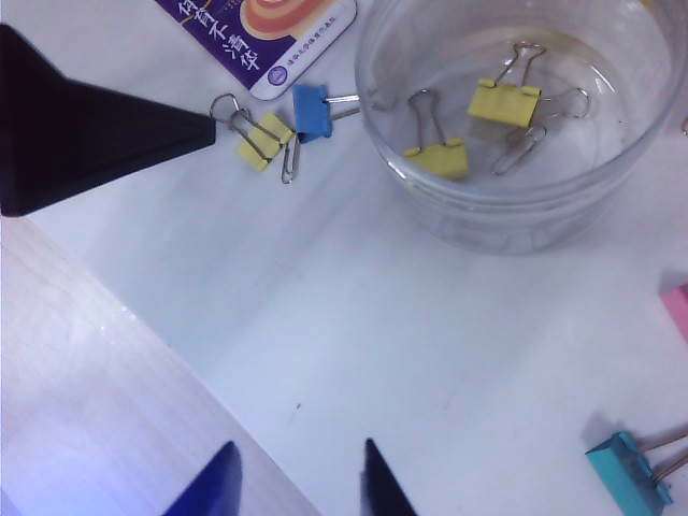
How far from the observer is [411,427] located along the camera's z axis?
19.4 centimetres

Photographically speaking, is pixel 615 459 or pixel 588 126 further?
pixel 588 126

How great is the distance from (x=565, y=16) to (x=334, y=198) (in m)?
0.119

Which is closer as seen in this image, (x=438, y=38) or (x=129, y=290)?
(x=438, y=38)

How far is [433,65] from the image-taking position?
225 millimetres

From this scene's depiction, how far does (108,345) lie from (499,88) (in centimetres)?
26.8

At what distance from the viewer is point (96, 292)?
0.317 m

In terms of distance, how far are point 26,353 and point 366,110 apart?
0.291m

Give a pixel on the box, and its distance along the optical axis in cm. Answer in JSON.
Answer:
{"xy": [527, 119], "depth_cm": 19.6}

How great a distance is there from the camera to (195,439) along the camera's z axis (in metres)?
0.278

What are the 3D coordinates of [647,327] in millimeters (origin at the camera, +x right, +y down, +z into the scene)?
(109, 26, 180)

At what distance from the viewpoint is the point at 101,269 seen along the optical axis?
9.83 inches

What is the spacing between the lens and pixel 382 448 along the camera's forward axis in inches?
7.67

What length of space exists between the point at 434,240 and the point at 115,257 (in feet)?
0.527

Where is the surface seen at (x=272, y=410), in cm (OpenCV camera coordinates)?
(-3.3, 6.6, 21.0)

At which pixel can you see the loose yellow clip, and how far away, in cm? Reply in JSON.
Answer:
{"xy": [263, 141], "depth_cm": 23.9}

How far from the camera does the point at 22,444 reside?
0.306m

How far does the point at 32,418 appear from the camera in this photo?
30.9 cm

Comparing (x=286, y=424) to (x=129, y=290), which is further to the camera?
(x=129, y=290)
